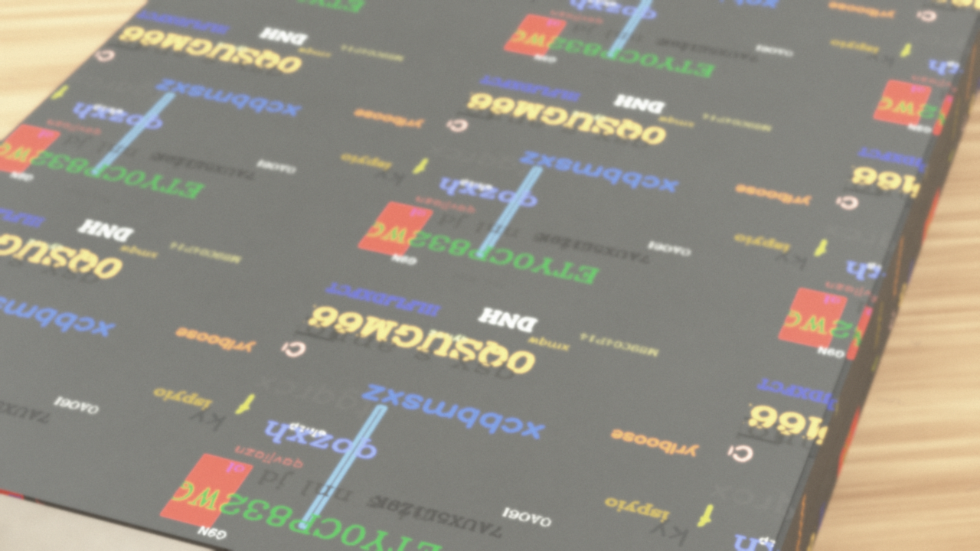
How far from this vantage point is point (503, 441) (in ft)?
1.069

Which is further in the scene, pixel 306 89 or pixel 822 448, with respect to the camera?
pixel 306 89

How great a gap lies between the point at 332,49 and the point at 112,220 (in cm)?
6.9

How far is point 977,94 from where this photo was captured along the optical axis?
46.1 centimetres

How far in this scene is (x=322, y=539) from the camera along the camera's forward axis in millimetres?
308

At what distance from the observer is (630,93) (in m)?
0.410

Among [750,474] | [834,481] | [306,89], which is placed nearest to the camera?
[750,474]

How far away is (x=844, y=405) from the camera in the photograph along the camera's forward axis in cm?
34.6

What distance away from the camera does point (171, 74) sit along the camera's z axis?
41.4 cm

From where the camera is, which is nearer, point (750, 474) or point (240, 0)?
point (750, 474)

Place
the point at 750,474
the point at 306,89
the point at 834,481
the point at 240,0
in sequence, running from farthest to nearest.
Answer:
the point at 240,0
the point at 306,89
the point at 834,481
the point at 750,474

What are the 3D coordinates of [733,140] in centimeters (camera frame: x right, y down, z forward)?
(4.4, -2.4, 39.6)

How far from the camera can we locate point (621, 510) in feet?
1.029

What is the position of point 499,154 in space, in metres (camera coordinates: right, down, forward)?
(0.002, -0.022, 0.392)

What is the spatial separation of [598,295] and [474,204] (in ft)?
0.110

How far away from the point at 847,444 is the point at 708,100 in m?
0.078

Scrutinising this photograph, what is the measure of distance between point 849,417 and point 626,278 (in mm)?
43

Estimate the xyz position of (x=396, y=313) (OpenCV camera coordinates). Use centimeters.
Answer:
(-1.5, 0.6, 35.2)

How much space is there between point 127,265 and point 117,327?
0.056ft

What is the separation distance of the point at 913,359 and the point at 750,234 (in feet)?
0.132

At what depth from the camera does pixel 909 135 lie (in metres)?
0.398

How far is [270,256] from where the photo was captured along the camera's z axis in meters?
0.365
